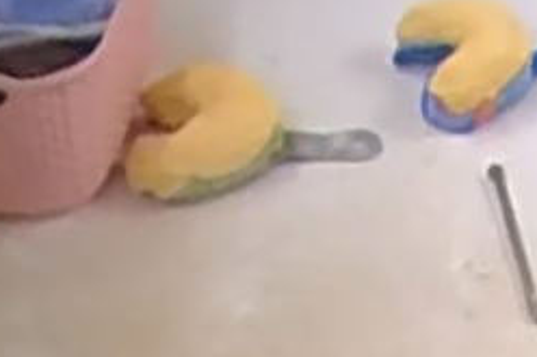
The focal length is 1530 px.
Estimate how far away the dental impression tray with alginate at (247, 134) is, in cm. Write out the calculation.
Opposite edges: (131, 189), (373, 131)
Actual span ~ 11.5 cm
Apparent span = sqrt((373 - 131)**2 + (189 - 131)**2) = 249 px
Distance from the camera = focal length * actual span / apparent span = 1530 * 11.5 / 249 = 70.7 cm
